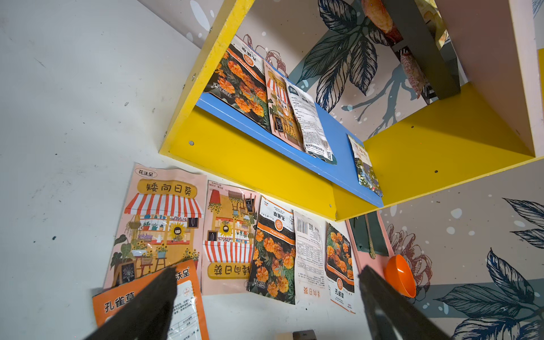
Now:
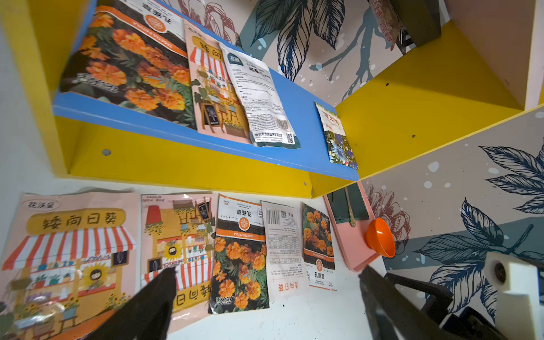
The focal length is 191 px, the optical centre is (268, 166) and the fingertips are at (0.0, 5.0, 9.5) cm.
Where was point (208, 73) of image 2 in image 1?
[277, 96]
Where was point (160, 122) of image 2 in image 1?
[250, 121]
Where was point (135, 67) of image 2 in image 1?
[238, 84]
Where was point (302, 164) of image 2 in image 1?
[337, 178]
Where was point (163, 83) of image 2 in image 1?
[252, 97]
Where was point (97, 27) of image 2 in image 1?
[221, 58]
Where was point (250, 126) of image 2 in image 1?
[303, 138]
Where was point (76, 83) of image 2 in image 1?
[212, 88]
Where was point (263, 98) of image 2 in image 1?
[312, 121]
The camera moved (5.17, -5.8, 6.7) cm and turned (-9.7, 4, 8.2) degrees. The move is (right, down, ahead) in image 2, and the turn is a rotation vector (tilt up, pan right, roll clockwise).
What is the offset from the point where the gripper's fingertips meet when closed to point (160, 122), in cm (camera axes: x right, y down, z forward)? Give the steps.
Same point in image 1: (250, 121)
Lens distortion: small
Corrected for the turn = (250, 121) rotated by (9.7, -4, -8.2) degrees = (226, 89)
Shift in x = 226 - 160 = 66 px
Pixels from centre = 226 - 268 = -42 px
Depth = (focal length * move right - pixels from centre * move ahead) / shift = (191 * 5.17 - (-42) * 6.7) / 66 = (987.47 - (-281.4)) / 66 = 1268.87 / 66 = 19.2 cm
Right of the camera: about -10.9 cm
Down from the camera: about -4.1 cm
From the fingertips = (right, down, depth) - fingertips = (-10.9, -4.1, 19.2) - (0.0, 5.0, 9.5) = (-10.9, -9.1, 9.7) cm
If I closed now, would that point be between the fingertips? no
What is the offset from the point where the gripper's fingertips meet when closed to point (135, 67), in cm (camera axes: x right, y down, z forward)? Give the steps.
Same point in image 1: (238, 84)
Lens distortion: small
Corrected for the turn = (238, 84) rotated by (9.7, -4, -8.2) degrees = (205, 48)
Shift in x = 205 - 135 = 70 px
Pixels from centre = 205 - 268 = -63 px
Depth = (focal length * move right - pixels from centre * move ahead) / shift = (191 * 5.17 - (-63) * 6.7) / 70 = (987.47 - (-422.1)) / 70 = 1409.57 / 70 = 20.1 cm
Right of the camera: about -14.0 cm
Down from the camera: about -9.7 cm
From the fingertips = (right, down, depth) - fingertips = (-14.0, -9.7, 20.1) - (0.0, 5.0, 9.5) = (-14.0, -14.7, 10.6) cm
If I closed now, would that point be between the fingertips? no
